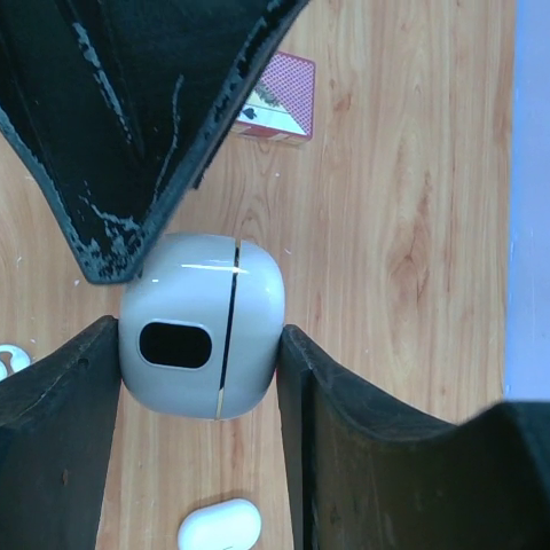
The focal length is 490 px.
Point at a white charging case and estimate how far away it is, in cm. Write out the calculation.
Pixel: (201, 312)
Endpoints: (189, 417), (212, 235)
Span in the image = sqrt((212 - 189)^2 + (417 - 235)^2) = 183 px
True span ≈ 5.0 cm
Depth = focal length * true span / span in the image = 490 * 5.0 / 183 = 13.4 cm
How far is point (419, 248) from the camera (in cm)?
48.3
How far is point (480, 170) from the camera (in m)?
0.52
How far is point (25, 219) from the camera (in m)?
0.32
